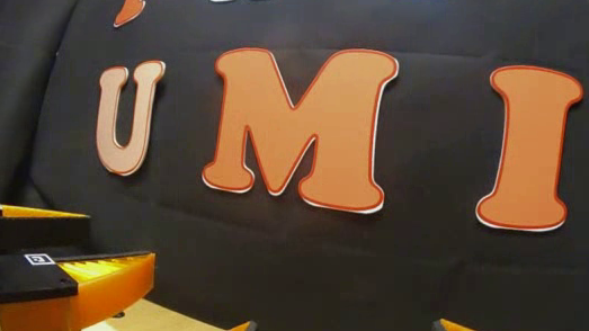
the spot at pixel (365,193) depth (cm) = 56
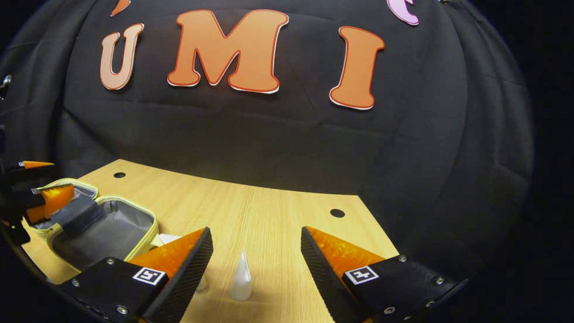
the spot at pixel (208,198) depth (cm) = 55
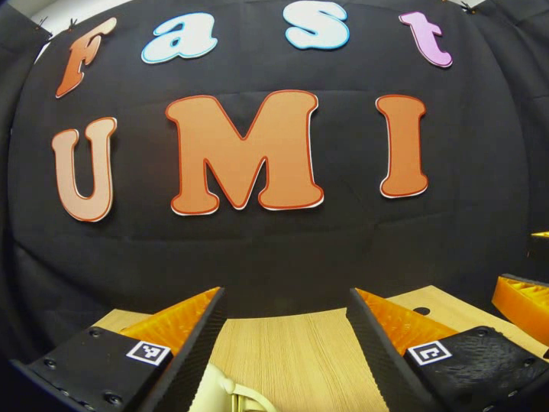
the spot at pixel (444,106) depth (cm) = 61
